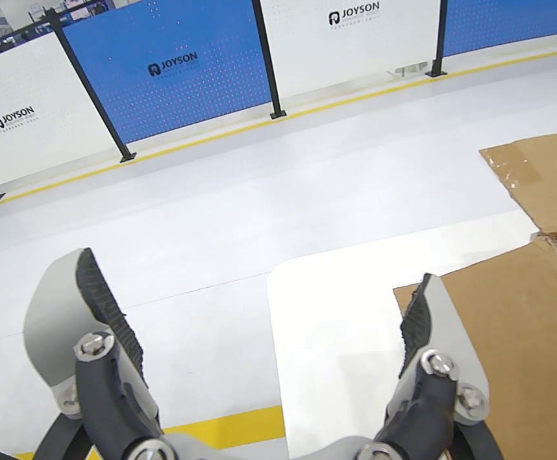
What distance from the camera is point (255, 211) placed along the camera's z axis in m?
1.89

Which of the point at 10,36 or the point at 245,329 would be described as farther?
the point at 10,36

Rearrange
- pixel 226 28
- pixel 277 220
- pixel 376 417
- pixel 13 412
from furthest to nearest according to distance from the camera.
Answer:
pixel 226 28 → pixel 277 220 → pixel 13 412 → pixel 376 417

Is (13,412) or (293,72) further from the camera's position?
(293,72)

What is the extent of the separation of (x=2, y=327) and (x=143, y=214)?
102.6 centimetres

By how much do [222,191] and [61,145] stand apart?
1753 millimetres

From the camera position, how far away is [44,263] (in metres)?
1.87

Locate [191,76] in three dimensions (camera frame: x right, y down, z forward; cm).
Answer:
(-71.2, -124.9, 259.7)

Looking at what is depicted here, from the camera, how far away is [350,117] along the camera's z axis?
263.0 cm

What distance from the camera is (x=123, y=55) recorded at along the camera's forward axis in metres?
2.42

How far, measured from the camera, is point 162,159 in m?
2.74

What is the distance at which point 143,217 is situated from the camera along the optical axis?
2.07m

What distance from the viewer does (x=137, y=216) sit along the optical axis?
81.98 inches

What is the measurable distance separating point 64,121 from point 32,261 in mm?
1352

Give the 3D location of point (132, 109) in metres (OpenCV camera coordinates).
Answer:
(-1.249, -1.029, 2.665)

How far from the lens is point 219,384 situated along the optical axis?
112.2cm

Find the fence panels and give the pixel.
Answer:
[163,73]

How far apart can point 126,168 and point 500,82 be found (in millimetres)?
3203
